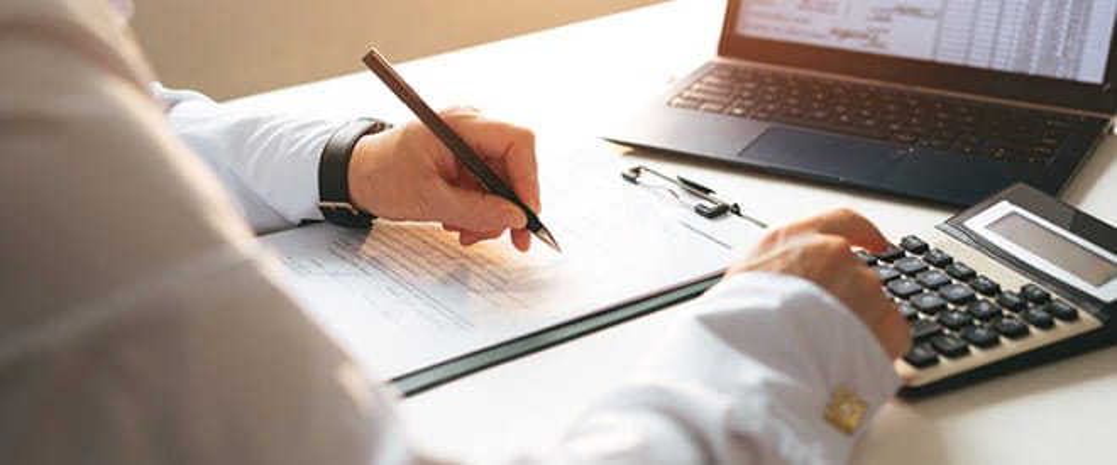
Prompt: How far into the scene is the wristwatch, counting from the camera?
Response: 92.6 cm.

Prompt: Ignore everything else; how wide is the pen?
Response: 0.9 cm.

Prompt: What is the length of the laptop keyboard at its widest or tallest, whichever is longer?
Response: 24.9 cm.

Prompt: distance camera the clipboard clip
Response: 93.8 cm.

Prompt: How long is the pen in actual size?
Response: 15.2 cm.

